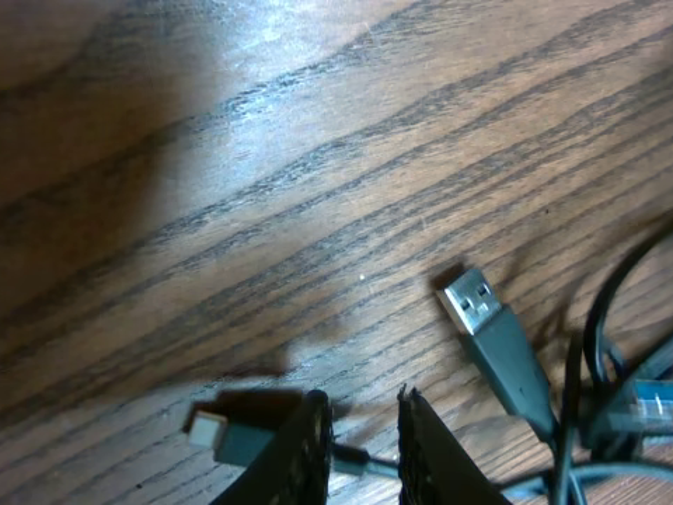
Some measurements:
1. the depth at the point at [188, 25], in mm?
Relative to the camera, the point at [188, 25] sits at a depth of 76mm.
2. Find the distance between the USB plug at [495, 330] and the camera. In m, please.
From the viewpoint of this photo, the USB plug at [495, 330] is 0.108m away.
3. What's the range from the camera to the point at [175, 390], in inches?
The distance between the lens and the point at [175, 390] is 3.8in.
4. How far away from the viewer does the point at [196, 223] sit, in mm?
The point at [196, 223] lies at roughly 87mm from the camera.
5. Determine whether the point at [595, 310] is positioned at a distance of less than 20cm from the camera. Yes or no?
Yes
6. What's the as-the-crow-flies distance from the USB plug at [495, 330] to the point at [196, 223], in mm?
The direct distance between the USB plug at [495, 330] and the point at [196, 223] works out to 72mm.
